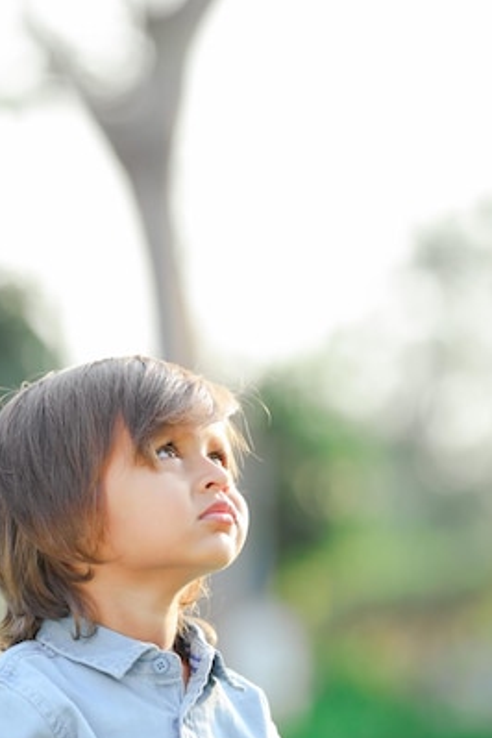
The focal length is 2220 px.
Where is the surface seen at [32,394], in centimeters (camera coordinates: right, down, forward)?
(-23, 3, 235)

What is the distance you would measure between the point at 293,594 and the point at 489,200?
11642 millimetres

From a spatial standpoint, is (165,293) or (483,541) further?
(483,541)

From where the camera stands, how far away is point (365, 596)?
3400 centimetres

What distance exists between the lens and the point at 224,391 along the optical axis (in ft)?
7.95

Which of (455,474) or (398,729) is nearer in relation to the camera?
(398,729)

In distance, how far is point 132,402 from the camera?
2.31 m

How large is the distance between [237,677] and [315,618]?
3035 centimetres

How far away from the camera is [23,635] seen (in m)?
2.35

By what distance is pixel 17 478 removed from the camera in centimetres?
233

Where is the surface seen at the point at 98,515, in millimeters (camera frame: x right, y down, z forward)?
(-152, 151, 2290)

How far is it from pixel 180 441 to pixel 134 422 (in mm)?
57

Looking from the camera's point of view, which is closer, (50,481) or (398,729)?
(50,481)

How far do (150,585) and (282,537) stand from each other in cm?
2352

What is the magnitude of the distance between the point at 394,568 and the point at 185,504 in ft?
109

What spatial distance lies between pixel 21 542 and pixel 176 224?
28.7 feet

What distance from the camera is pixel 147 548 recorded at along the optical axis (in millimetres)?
2285

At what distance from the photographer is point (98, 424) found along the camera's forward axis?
2.30 meters

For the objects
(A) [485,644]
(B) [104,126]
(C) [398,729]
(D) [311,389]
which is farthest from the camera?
(A) [485,644]

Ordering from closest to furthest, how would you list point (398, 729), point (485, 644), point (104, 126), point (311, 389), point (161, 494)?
point (161, 494)
point (104, 126)
point (398, 729)
point (311, 389)
point (485, 644)

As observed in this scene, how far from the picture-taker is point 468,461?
39370 millimetres

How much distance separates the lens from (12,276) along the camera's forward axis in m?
14.1

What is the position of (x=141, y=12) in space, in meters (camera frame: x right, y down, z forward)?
(-0.51, -1.74, 10.88)
